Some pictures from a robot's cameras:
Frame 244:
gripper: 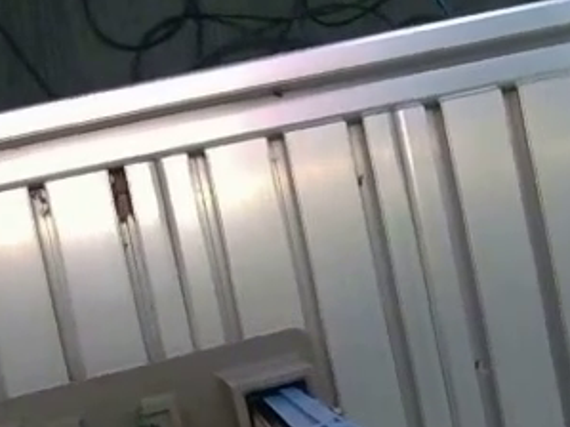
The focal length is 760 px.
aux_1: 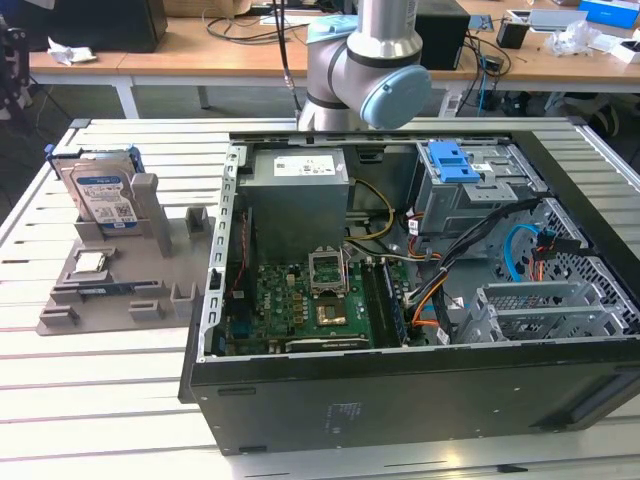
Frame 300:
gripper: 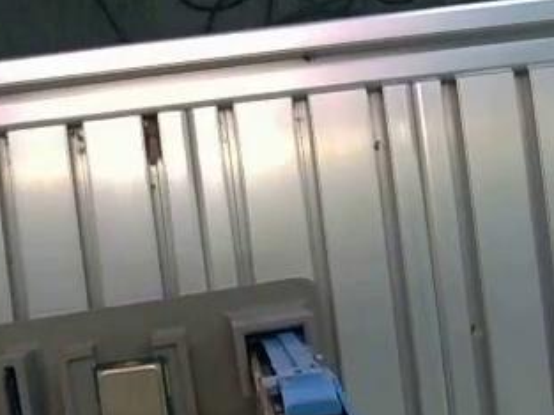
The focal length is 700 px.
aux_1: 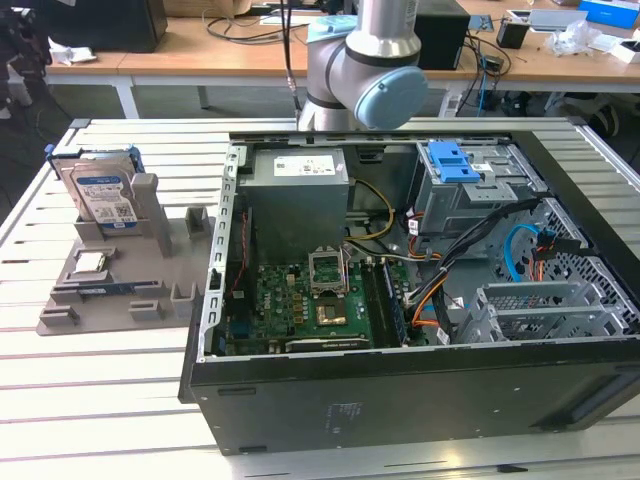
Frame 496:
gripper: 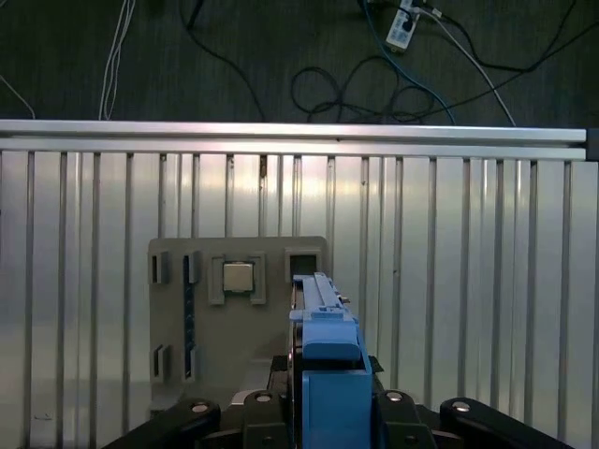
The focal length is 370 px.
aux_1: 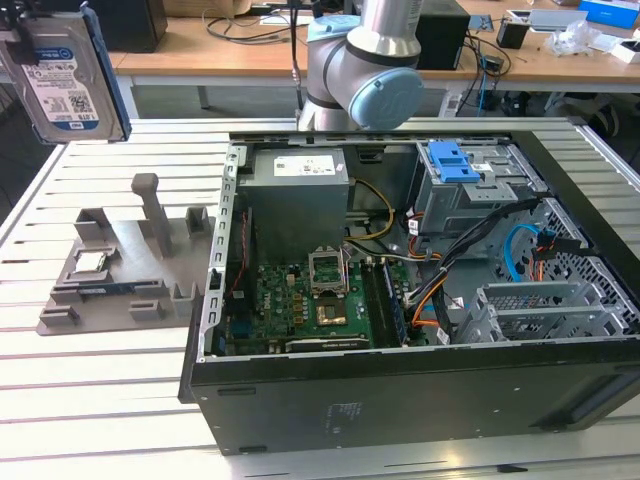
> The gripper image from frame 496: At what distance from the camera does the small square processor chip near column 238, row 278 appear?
417 mm
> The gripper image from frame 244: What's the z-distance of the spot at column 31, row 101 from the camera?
1188 mm
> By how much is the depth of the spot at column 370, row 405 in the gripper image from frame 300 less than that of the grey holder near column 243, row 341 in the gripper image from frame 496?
58 mm
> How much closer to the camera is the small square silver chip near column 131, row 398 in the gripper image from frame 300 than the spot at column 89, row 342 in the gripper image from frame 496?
99 mm
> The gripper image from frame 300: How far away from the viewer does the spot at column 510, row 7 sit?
386 mm
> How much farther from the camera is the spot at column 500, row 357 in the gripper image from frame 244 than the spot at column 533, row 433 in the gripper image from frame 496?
293 mm
